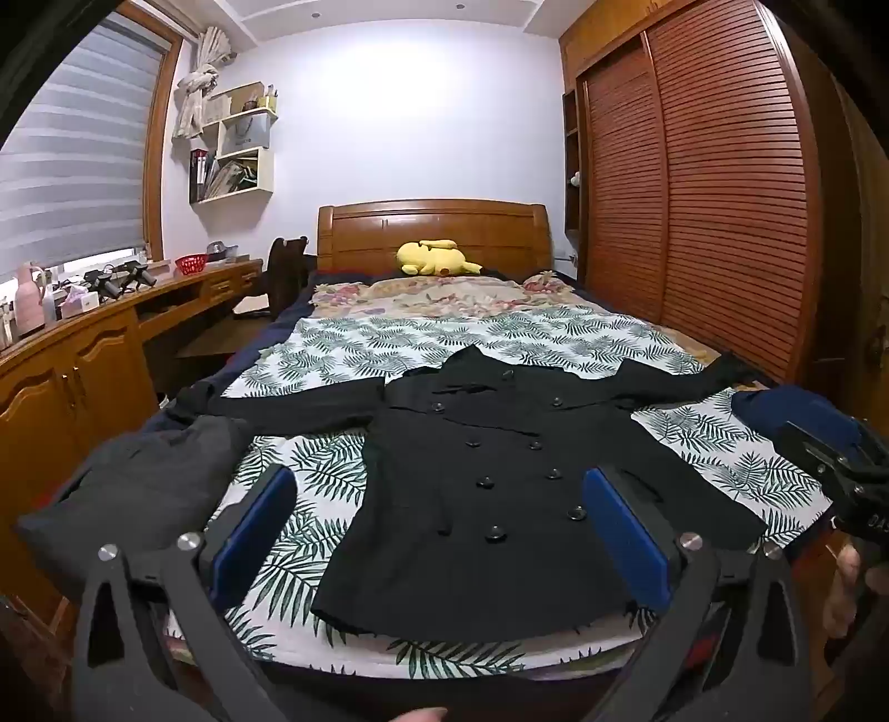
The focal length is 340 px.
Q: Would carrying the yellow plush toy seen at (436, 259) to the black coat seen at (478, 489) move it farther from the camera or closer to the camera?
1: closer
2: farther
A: 1: closer
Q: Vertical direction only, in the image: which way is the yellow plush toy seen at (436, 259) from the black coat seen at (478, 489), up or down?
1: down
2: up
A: 2: up
